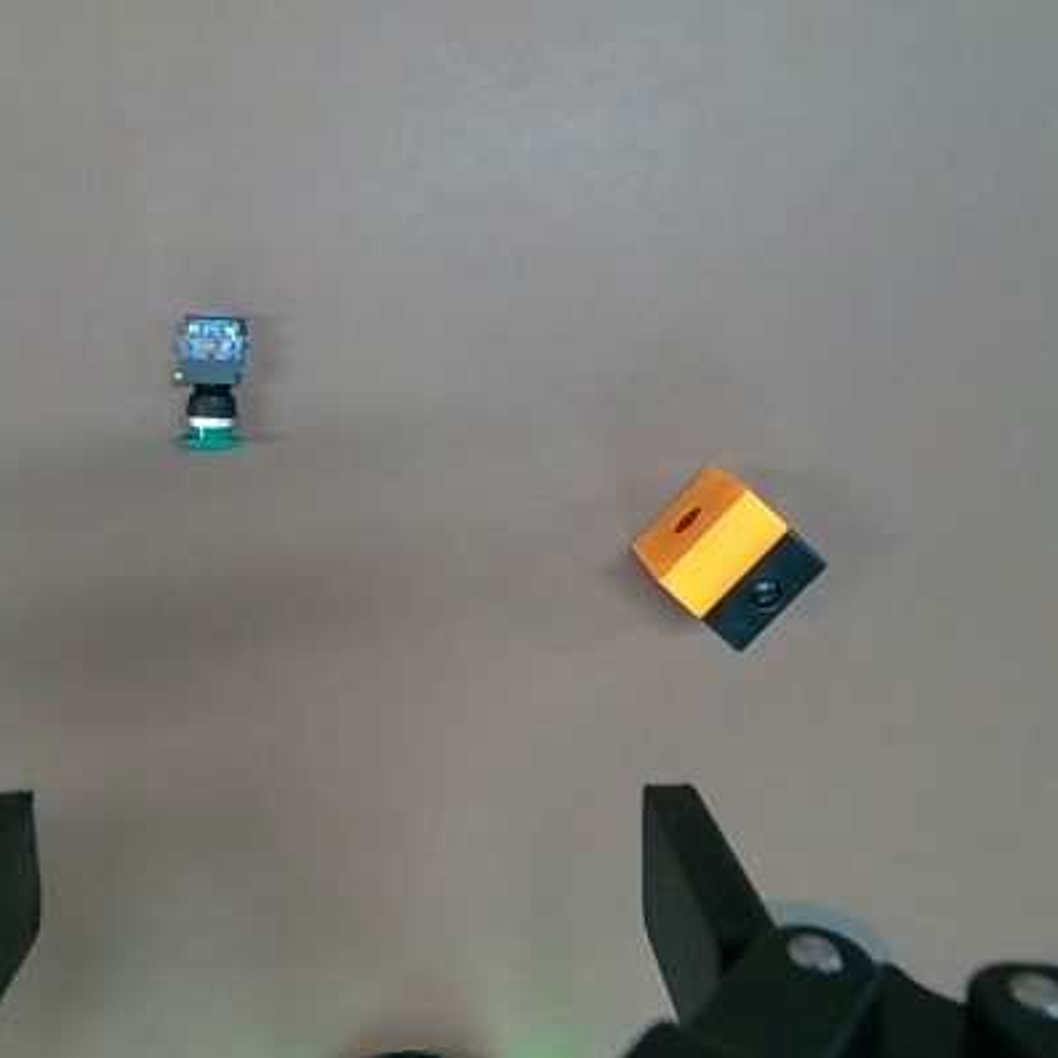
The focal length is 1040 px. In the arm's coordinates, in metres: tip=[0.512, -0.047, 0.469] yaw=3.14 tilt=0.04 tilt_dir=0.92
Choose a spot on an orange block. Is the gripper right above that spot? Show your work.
Orange block: at (723, 555)
Where the gripper would land: (402, 412)
Offset right in the image ≈ 0.179 m
Offset up in the image ≈ -0.073 m
Image right, in the arm's axes = (cos(yaw), sin(yaw)) = (cos(3.14), sin(3.14)) = (-1.000, 0.002)
Image up, in the arm's axes = (-sin(yaw), cos(yaw)) = (-0.002, -1.000)
Move = offset right × image right + offset up × image up = 0.179 × (-1.000, 0.002) + (-0.073) × (-0.002, -1.000) = (-0.179, 0.073) m
Target = tip + move = (0.512, -0.047) + (-0.179, 0.073) = (0.333, 0.026) m
Distance to move = √((-0.179)² + 0.073²) = 0.193 m
Lined up (within 0.02 m)? 0.193 ≥ 0.02, so no
